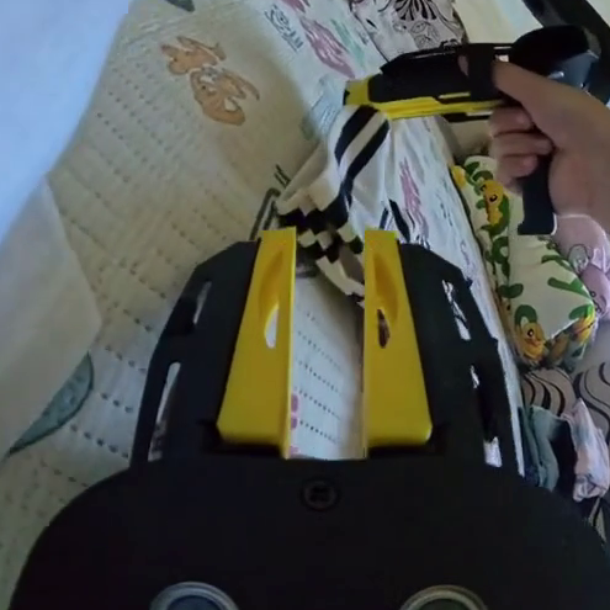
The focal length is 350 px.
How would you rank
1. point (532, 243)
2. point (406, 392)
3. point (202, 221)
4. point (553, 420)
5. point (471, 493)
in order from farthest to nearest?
point (532, 243) > point (553, 420) > point (202, 221) > point (406, 392) > point (471, 493)

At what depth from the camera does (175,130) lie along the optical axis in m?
0.174

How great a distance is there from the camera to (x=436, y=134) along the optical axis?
4.936 ft

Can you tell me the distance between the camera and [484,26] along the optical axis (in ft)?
4.764

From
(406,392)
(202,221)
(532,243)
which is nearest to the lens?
(406,392)

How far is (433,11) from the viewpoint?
1268 millimetres

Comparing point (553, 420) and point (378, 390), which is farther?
point (553, 420)

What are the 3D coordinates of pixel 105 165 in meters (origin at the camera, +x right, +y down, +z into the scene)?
(-0.094, -0.059, 0.136)

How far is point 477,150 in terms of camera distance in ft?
6.467

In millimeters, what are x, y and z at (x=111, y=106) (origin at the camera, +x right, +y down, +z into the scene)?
(-103, -95, 142)

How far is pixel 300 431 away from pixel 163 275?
117 mm

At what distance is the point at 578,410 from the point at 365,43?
4.729 feet

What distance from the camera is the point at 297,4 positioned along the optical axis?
0.458 metres

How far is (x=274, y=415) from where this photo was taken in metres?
0.073

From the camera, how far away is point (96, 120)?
0.134m

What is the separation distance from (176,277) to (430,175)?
898 millimetres

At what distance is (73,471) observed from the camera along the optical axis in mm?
101

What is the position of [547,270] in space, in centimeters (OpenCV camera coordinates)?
(103.7, -10.0, 125.8)

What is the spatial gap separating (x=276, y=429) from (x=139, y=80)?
19.6 centimetres

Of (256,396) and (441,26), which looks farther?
(441,26)

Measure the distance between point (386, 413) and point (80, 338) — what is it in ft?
0.356

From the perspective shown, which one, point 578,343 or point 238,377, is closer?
point 238,377

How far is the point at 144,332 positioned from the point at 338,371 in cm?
14.7
